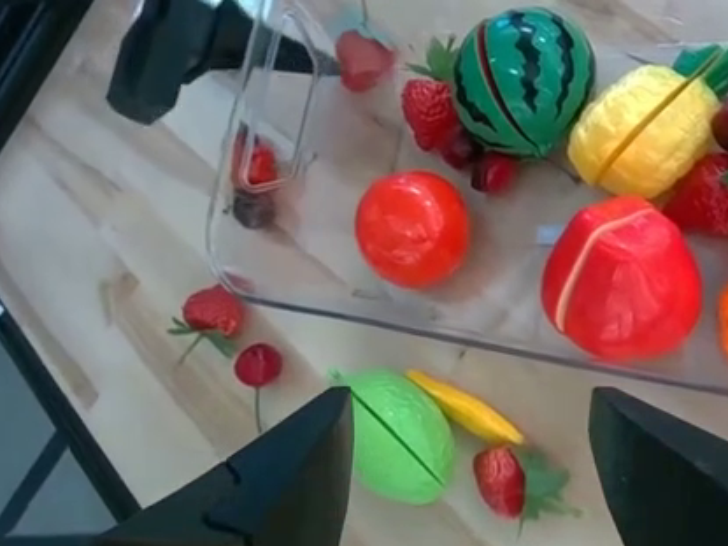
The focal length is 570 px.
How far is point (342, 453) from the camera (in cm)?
9.1
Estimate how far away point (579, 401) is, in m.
0.26
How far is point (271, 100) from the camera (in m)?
0.36
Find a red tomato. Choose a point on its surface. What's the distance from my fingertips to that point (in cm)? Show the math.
Where the fingertips would meet: pixel (488, 412), depth: about 10.9 cm
Red tomato: pixel (413, 220), depth: about 25.6 cm
Forward = object depth - fingertip depth = 25.6 - 10.9 = 14.7 cm
Right of the fingertips: about -1.9 cm
Down from the fingertips: about -6.0 cm
Straight-line distance = sqrt(forward^2 + right^2 + down^2) = sqrt(14.7^2 + (-1.9)^2 + (-6.0)^2) = 16.0 cm
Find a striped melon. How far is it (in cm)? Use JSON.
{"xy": [523, 85], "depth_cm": 24.1}
